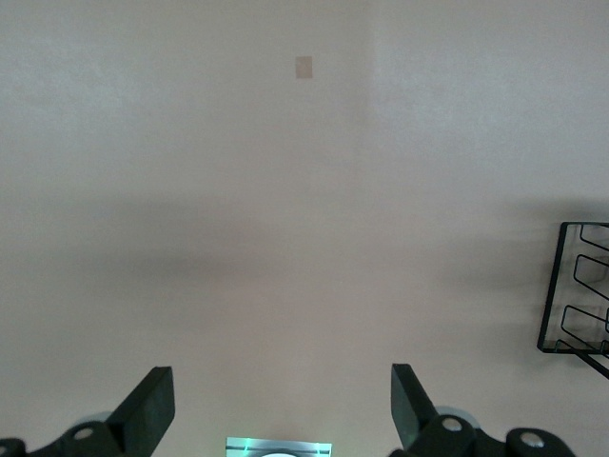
- How far does the spot at pixel x=356, y=370 sit from the spot at pixel x=207, y=48? In millimetres, please.
- 562 millimetres
- Not the pixel distance, the real one: how far is the holder located at x=573, y=314 from the spot at pixel x=367, y=16? In millimetres, please.
- 578 millimetres
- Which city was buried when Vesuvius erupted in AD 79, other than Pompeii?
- Herculaneum was also buried by the eruption.
- Which lies at the greater depth: the spot at pixel x=356, y=370 or the spot at pixel x=207, y=48?
- The spot at pixel x=356, y=370
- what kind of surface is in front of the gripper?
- A plain, pale off-white surface
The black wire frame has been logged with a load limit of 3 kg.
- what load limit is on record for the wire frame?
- The wire frame's load limit is 3 kg.
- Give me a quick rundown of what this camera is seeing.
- It's a mostly empty, pale surface with some soft shadows and a small pinkish-beige square near the top. A black wire rack is cut off at the right edge. Two dark gripper fingers and part of a shiny teal item show along the bottom.
- Which one is closer to the lens, the spot at pixel x=397, y=79 or the holder located at x=573, y=314, in this image?
- The spot at pixel x=397, y=79
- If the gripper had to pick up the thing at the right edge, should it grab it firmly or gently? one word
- Gently
